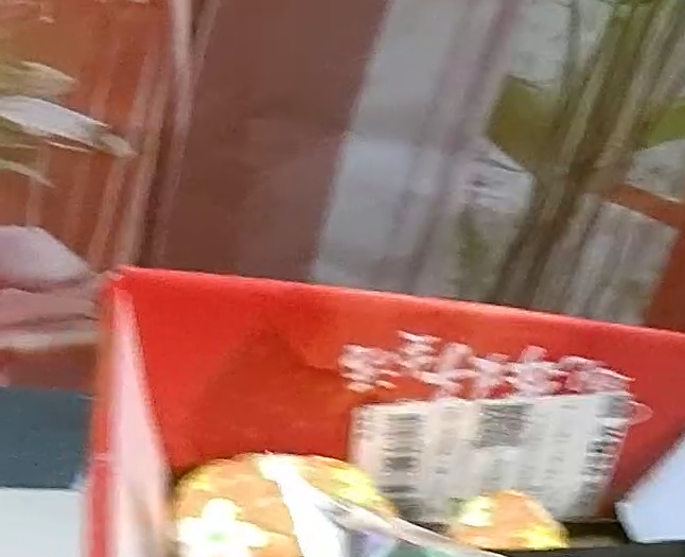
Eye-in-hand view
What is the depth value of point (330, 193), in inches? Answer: Roughly 21.6 inches.
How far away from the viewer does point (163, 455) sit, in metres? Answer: Roughly 0.315 metres.
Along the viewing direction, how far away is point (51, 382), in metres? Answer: Roughly 0.561 metres.
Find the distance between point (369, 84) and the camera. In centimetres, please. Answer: Roughly 51.3 centimetres.
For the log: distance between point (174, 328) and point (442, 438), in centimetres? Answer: Roughly 12.7 centimetres.
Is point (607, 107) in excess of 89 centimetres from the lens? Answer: No.
